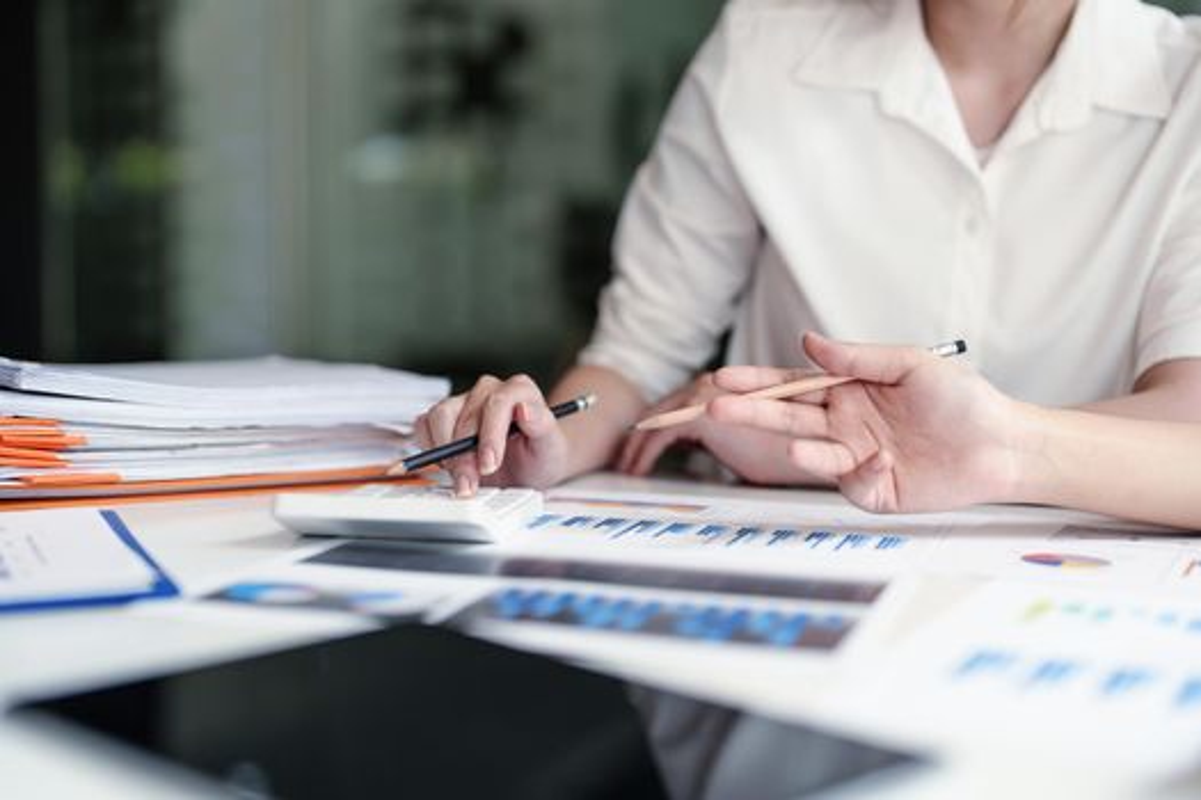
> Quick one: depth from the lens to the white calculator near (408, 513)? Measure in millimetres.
1145 millimetres.
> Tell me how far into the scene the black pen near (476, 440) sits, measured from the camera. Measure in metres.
Roughly 1.293 metres.
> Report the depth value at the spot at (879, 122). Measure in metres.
Looks like 1.624 metres.
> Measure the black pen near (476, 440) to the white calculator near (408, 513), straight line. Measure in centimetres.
My estimate is 15.6 centimetres.
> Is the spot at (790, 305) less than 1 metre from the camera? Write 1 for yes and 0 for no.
0
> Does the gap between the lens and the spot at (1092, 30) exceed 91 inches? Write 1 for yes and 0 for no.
0
